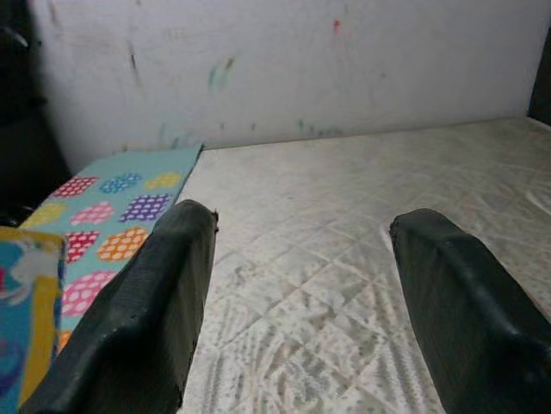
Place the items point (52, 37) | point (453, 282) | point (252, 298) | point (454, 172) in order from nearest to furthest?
point (453, 282), point (252, 298), point (454, 172), point (52, 37)

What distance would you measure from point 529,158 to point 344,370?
34.51 inches

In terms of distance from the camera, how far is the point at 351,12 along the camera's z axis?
3.740 feet

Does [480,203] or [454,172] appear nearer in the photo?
[480,203]

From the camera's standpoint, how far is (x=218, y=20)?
116.2 centimetres

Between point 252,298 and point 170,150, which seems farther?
point 170,150

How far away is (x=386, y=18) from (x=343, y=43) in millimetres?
150

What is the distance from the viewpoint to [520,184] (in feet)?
2.942

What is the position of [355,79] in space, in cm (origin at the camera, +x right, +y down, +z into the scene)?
(28.8, -43.6, 123.7)

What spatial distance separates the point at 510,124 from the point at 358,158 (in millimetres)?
571

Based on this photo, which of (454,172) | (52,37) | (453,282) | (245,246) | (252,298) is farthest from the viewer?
(52,37)

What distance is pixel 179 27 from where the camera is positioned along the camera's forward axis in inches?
46.21

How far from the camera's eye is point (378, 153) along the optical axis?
1142 millimetres

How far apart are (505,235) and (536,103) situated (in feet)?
2.476

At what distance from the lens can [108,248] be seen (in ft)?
2.804

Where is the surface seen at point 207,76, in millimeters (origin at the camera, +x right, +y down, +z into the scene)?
(-235, -452, 1248)

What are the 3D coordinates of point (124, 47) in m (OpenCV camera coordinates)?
(-0.513, -0.535, 1.207)

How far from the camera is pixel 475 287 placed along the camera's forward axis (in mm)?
65

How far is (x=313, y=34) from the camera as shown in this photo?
1.176 metres

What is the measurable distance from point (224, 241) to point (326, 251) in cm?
24.0

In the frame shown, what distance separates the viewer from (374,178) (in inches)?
39.39

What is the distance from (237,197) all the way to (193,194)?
0.145 metres

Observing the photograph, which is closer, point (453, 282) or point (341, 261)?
point (453, 282)
